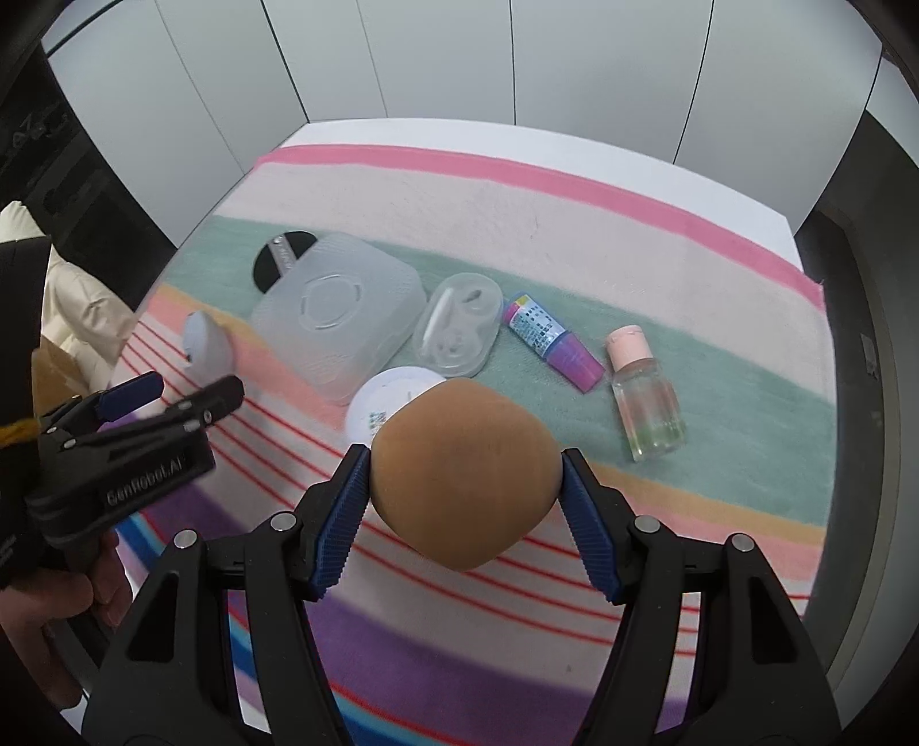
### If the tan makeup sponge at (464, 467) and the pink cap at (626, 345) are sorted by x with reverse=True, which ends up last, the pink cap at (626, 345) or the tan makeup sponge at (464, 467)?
the tan makeup sponge

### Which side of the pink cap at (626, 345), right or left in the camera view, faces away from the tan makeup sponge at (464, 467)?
right

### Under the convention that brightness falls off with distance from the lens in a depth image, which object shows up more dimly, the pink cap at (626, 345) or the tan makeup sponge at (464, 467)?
the pink cap

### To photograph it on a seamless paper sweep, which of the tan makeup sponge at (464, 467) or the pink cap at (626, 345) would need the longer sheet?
the tan makeup sponge

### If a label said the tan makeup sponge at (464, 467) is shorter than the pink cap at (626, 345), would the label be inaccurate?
yes

